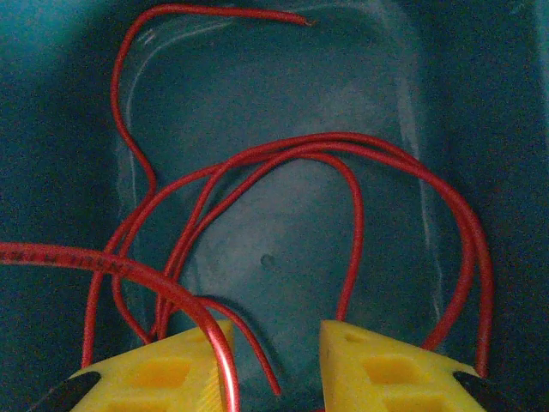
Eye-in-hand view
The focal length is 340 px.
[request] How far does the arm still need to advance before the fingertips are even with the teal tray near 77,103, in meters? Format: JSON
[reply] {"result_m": 0.080}
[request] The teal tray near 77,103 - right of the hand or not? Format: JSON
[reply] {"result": false}
